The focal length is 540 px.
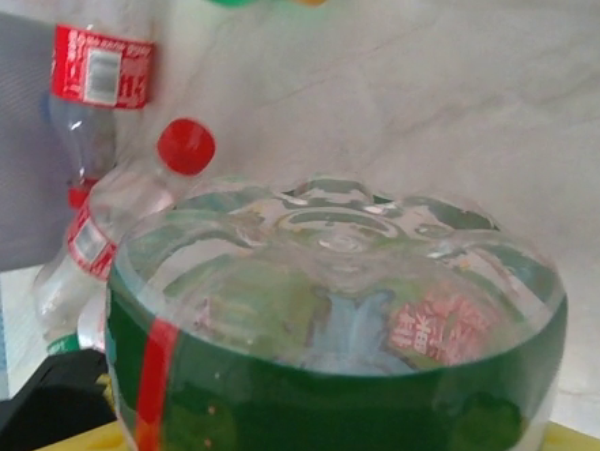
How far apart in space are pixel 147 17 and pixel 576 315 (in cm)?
34.0

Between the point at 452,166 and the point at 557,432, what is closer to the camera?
the point at 557,432

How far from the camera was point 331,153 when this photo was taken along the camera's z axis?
0.27 m

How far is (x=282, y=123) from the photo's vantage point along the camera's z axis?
29.1 cm

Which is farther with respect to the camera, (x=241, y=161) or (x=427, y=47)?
(x=241, y=161)

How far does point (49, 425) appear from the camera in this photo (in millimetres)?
157

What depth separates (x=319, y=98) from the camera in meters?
0.27

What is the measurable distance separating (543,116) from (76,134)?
30.5 cm

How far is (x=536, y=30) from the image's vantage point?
0.19 meters

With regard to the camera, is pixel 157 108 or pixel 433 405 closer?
pixel 433 405

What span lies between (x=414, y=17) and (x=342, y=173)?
7.7 cm

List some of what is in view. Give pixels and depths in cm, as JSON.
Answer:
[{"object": "bottle", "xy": [334, 360], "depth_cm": 5.5}]

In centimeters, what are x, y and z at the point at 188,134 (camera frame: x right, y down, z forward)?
(-6.1, -5.0, 29.5)

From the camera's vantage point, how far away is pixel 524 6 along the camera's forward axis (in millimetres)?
194

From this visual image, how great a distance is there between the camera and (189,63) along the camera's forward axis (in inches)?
13.88

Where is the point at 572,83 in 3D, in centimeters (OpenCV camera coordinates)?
(9.4, -4.9, 18.3)

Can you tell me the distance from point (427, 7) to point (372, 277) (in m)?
0.19

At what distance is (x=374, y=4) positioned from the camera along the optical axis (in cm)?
24.2
